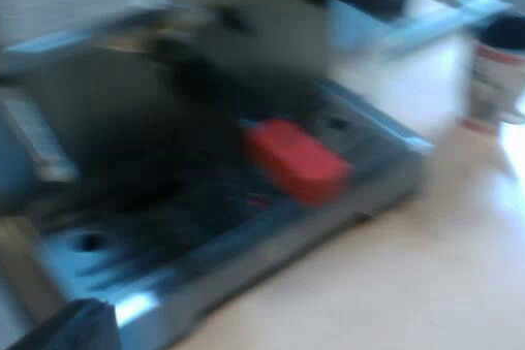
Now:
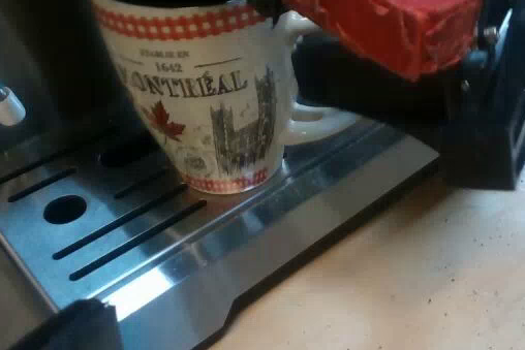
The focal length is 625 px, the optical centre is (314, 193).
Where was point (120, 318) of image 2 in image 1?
[118, 317]
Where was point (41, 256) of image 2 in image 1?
[68, 274]
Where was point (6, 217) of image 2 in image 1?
[41, 244]
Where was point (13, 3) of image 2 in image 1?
[59, 95]
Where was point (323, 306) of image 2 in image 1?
[259, 321]
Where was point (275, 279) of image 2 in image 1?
[226, 299]
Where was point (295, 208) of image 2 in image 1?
[244, 252]
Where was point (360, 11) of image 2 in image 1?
[284, 173]
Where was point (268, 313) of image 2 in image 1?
[219, 323]
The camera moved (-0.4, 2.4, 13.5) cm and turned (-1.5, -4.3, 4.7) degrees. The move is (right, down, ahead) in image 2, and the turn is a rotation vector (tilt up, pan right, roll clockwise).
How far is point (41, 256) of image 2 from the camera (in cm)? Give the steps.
Match in image 1: (68, 274)
Lens distortion: small
Without the rotation = (68, 274) rotated by (1.5, 4.3, -4.7) degrees = (128, 273)
Shift in x = 128 - 41 = 87 px
Pixels from centre = 128 - 314 = -186 px
Depth = (focal length * move right - pixels from centre * move ahead) / shift = (625 * (-0.4) - (-186) * 13.5) / 87 = (-250 - (-2511)) / 87 = 2261 / 87 = 26.0 cm
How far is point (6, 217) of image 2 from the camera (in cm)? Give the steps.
Match in image 1: (41, 244)
Lens distortion: small
Without the rotation = (41, 244) rotated by (1.5, 4.3, -4.7) degrees = (100, 246)
Shift in x = 100 - 6 = 94 px
Pixels from centre = 100 - 314 = -214 px
Depth = (focal length * move right - pixels from centre * move ahead) / shift = (625 * (-0.4) - (-214) * 13.5) / 94 = (-250 - (-2889)) / 94 = 2639 / 94 = 28.1 cm
